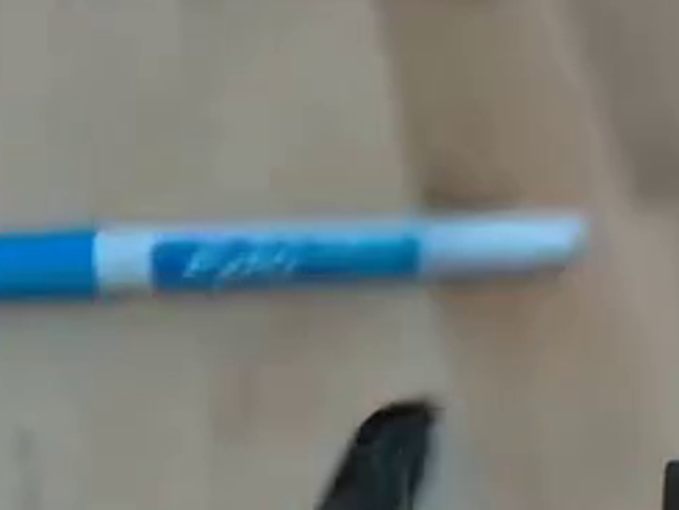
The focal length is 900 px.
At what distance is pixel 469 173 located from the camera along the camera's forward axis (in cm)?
18.7

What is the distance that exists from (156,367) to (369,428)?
4.2 cm

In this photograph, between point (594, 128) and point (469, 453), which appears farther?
point (594, 128)

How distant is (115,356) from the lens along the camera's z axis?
0.171 metres

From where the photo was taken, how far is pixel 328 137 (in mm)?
193

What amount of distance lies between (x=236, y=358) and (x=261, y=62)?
0.071 m

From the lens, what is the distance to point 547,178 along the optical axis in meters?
0.185

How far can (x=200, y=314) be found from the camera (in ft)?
0.570

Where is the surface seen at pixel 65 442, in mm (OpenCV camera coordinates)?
(-48, 33, 163)

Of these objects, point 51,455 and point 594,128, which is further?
point 594,128

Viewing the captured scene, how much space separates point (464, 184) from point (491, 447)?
57mm

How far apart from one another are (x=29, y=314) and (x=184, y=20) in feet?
0.251

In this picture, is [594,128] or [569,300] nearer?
[569,300]

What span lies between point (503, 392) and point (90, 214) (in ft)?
0.292

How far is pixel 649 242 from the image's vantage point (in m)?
0.176

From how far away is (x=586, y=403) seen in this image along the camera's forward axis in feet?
0.524

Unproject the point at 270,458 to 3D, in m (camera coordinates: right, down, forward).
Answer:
(-0.012, 0.036, 0.158)

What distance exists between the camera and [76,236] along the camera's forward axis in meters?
0.173

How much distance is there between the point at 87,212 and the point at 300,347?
0.173 feet

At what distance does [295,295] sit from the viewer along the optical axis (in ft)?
0.573

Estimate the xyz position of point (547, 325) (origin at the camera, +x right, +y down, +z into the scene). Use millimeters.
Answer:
(40, 13, 168)
